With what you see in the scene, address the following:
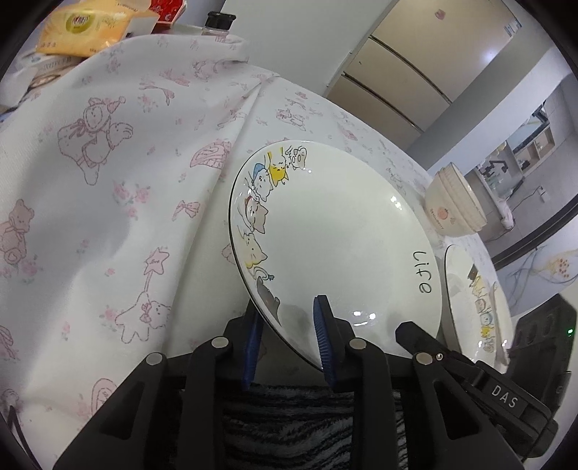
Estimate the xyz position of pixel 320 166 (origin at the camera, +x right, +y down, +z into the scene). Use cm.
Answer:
(3.1, -7.7, 20.9)

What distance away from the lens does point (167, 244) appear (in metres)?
0.113

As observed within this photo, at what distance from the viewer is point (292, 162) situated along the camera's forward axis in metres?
0.192

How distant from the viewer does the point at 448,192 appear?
26.4 centimetres

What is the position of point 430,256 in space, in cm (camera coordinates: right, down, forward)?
(14.6, 1.3, 19.6)

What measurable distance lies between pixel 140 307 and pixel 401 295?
205mm

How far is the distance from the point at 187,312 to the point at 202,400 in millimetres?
66

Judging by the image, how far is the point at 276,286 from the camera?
0.481 feet

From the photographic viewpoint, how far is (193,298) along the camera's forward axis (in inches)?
4.48

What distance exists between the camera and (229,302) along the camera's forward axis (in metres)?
0.122

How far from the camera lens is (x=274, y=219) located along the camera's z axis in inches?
6.70

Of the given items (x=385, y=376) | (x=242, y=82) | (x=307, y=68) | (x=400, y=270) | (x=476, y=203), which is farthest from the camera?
(x=307, y=68)

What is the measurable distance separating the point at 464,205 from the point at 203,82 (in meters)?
0.383

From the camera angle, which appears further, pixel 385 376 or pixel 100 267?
pixel 100 267

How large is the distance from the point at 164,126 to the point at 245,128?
9.7 cm

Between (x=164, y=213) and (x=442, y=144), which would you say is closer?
(x=164, y=213)

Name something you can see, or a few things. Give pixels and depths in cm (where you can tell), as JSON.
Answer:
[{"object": "bear-print tablecloth", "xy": [108, 163], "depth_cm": 9.4}, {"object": "white plate", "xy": [343, 223], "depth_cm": 20.5}, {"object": "yellow tissue pack", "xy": [83, 29]}, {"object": "black-capped bottle", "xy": [216, 23]}]

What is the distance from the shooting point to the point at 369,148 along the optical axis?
333 millimetres
